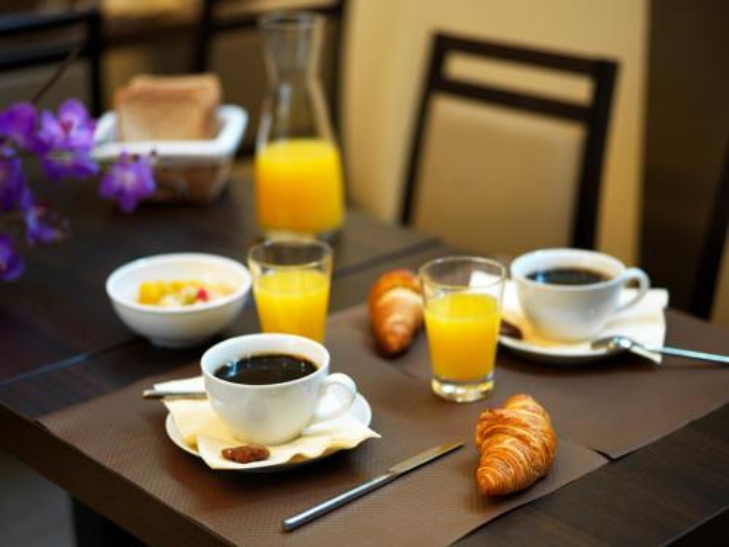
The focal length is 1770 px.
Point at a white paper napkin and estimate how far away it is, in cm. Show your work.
Location: (222, 438)
Edges: (172, 417), (379, 435)
Size in pixels = √((379 - 172)² + (435 - 417)²) = 208 px
Real size ≈ 15.4 cm
Depth = focal length × real size / size in pixels = 1770 × 15.4 / 208 = 131.0 cm
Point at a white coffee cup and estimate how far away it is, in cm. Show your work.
Location: (276, 398)
Edges: (204, 382), (355, 396)
Size in pixels = √((355 - 204)² + (396 - 382)²) = 152 px
Real size ≈ 11.0 cm
Depth = focal length × real size / size in pixels = 1770 × 11.0 / 152 = 128.1 cm
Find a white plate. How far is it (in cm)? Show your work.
Location: (355, 412)
Edges: (175, 444), (371, 422)
Size in pixels = √((371 - 175)² + (444 - 422)²) = 197 px
Real size ≈ 15.1 cm
Depth = focal length × real size / size in pixels = 1770 × 15.1 / 197 = 135.7 cm
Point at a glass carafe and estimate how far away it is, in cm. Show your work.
Location: (296, 134)
Edges: (290, 12), (302, 237)
Size in pixels = √((302 - 290)² + (237 - 12)²) = 225 px
Real size ≈ 23.0 cm
Depth = focal length × real size / size in pixels = 1770 × 23.0 / 225 = 180.9 cm
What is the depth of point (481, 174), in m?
2.10
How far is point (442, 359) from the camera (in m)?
1.40
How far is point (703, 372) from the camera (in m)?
1.44
